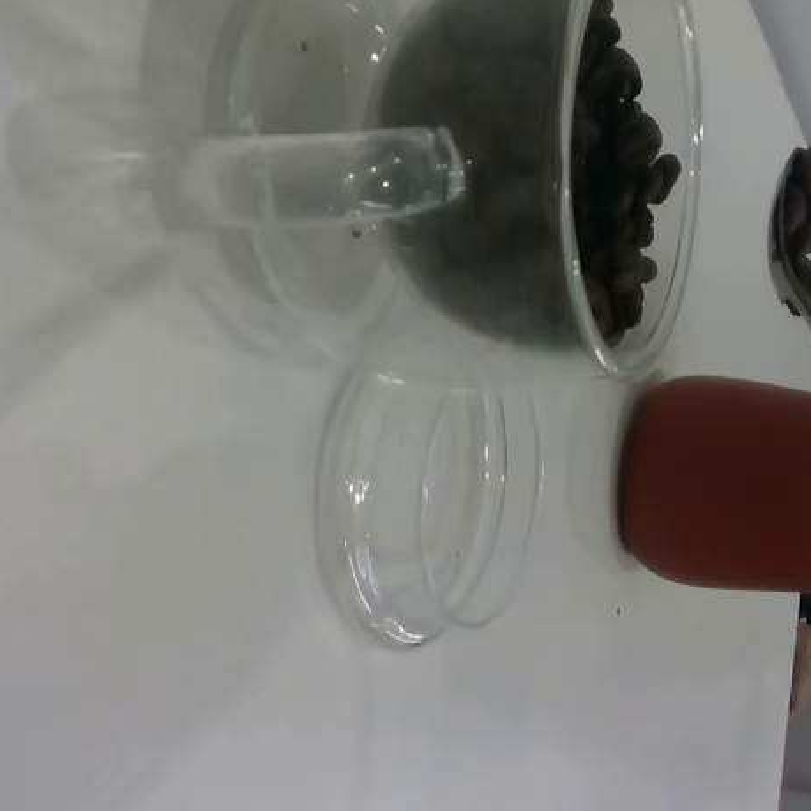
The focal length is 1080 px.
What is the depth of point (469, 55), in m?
0.190
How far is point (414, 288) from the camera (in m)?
0.220
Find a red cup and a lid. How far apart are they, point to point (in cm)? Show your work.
Red cup: at (735, 469), depth: about 43.4 cm
Lid: at (430, 474), depth: about 31.6 cm
Difference in the image plane: about 11.0 cm
Depth difference = 43.4 - 31.6 = 11.8 cm
Straight-line distance = sqrt(difference in the image plane^2 + depth difference^2) = sqrt(11.0^2 + 11.8^2) = 16.1 cm
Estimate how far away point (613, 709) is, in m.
0.489
